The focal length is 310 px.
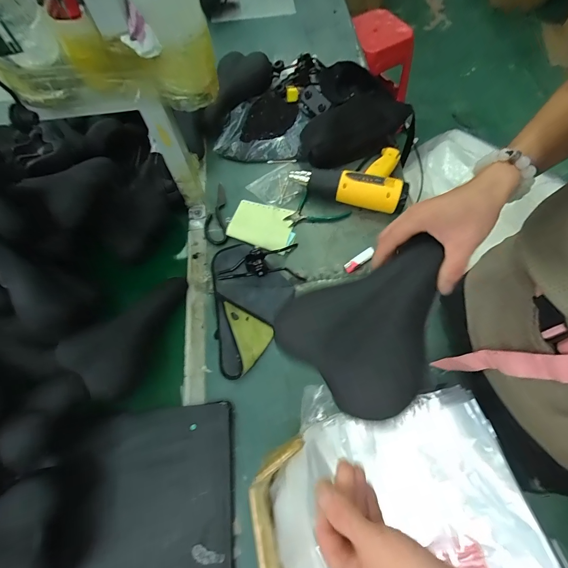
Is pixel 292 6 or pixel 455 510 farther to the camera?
pixel 292 6

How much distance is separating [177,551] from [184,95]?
0.700 metres

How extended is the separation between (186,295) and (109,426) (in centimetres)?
26.6

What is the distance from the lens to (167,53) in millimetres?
421

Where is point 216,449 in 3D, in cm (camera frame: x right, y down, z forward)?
(-11.4, 28.1, 53.1)

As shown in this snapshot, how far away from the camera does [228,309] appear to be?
0.618m

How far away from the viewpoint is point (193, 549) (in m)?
0.475

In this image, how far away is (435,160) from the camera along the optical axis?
4.016 ft

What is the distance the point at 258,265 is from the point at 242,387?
0.237m

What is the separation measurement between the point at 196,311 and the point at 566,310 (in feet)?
1.860

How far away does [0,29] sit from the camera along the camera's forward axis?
1.189ft

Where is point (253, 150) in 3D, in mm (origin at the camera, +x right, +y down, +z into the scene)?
(-77, -339, 799)

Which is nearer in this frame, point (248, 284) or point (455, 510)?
point (455, 510)

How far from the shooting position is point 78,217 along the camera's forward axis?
2.000 feet

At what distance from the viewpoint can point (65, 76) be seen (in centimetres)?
42.9

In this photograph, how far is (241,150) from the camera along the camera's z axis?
79.8 cm

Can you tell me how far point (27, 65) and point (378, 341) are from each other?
577mm

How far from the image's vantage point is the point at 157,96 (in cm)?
48.8

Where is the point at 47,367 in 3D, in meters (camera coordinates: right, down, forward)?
(-0.426, 0.150, 0.564)

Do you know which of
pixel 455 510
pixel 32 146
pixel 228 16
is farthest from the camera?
pixel 228 16

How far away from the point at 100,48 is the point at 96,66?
0.098 ft

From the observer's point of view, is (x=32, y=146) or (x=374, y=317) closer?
(x=374, y=317)

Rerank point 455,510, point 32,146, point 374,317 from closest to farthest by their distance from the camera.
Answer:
point 374,317, point 455,510, point 32,146
